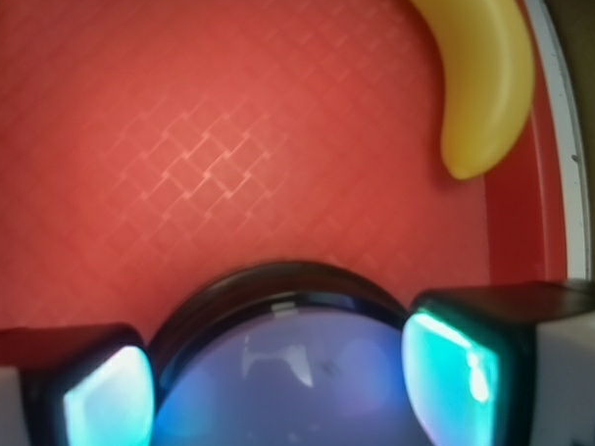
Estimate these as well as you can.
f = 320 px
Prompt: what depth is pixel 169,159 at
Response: The z-distance from the camera to pixel 169,159 is 9.3 centimeters.

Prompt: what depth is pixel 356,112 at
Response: The z-distance from the camera to pixel 356,112 is 10.6 centimeters.

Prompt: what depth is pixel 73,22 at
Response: The z-distance from the camera to pixel 73,22 is 8.7 centimeters.

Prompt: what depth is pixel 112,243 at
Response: The z-distance from the camera to pixel 112,243 is 8.9 centimeters.

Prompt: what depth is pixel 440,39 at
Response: The z-distance from the camera to pixel 440,39 is 10.6 centimeters.

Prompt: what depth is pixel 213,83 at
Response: The z-distance from the camera to pixel 213,83 is 9.6 centimeters.

